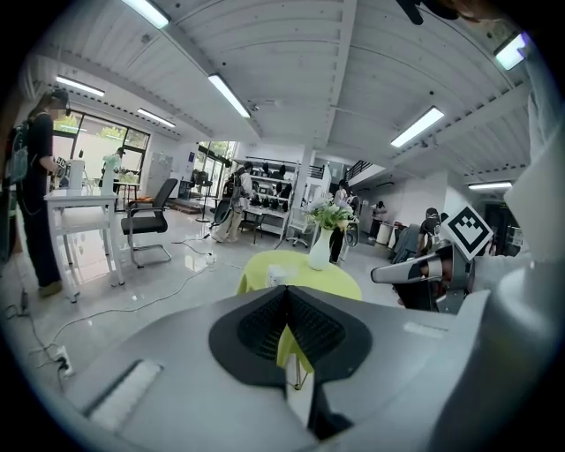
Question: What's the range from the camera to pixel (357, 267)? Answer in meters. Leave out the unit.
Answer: 2.36

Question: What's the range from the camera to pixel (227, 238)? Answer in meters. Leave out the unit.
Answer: 2.38

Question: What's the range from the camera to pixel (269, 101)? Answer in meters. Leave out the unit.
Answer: 1.83

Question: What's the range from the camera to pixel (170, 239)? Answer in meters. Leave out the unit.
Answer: 1.76

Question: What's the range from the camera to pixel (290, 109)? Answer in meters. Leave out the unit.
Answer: 2.19

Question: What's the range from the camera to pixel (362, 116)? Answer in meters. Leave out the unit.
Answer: 1.88

